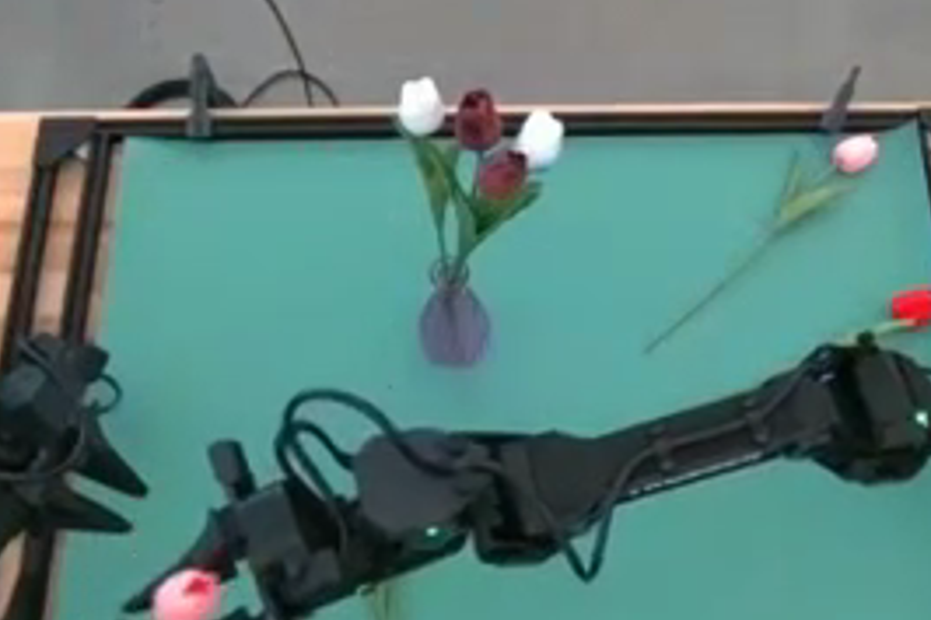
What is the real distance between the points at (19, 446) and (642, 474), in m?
0.416
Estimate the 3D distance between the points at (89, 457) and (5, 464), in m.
0.070
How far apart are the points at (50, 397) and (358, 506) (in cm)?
22.2
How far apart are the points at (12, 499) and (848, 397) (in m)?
0.557
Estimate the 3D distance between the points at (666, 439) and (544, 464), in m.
0.078
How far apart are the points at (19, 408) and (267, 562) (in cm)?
22.9
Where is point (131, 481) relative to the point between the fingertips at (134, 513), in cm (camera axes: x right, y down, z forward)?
-0.4, -2.2, 0.5
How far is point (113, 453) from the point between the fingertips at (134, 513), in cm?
4.6
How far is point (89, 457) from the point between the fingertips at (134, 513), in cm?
5.3
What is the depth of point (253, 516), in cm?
61.9
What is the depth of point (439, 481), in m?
0.611
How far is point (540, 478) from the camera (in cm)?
69.4
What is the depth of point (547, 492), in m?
0.690
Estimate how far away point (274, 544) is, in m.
0.608
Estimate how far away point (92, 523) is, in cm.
78.8
